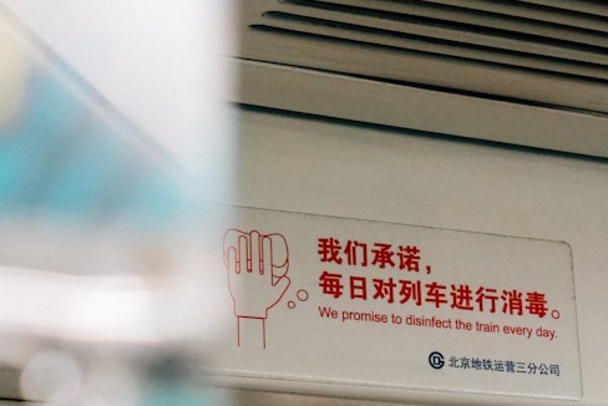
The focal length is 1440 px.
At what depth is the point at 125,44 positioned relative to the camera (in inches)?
17.0

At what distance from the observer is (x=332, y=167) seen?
2.00 metres

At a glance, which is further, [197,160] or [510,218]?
[510,218]

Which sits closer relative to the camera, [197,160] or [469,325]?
[197,160]

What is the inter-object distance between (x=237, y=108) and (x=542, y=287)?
517 millimetres

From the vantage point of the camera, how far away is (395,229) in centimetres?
201

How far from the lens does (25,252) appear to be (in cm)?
39

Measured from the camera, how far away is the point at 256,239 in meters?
1.92

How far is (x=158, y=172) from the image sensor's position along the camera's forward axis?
40 cm

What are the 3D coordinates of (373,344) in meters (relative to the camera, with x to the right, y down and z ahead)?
(0.09, 0.19, 1.94)

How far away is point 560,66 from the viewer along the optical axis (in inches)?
73.6

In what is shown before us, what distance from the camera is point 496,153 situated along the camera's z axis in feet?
6.92

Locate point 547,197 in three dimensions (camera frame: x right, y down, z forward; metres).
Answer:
(0.36, -0.01, 2.13)

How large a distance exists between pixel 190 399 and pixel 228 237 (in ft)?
4.95

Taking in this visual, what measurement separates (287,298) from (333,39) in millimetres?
353

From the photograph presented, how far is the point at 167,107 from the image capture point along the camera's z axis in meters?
0.42

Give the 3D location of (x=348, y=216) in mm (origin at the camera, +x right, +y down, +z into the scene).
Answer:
(61, 18, 1992)

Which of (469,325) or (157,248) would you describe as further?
(469,325)

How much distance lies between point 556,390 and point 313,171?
47 centimetres

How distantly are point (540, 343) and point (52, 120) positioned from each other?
5.58 ft

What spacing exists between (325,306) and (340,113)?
0.27 m
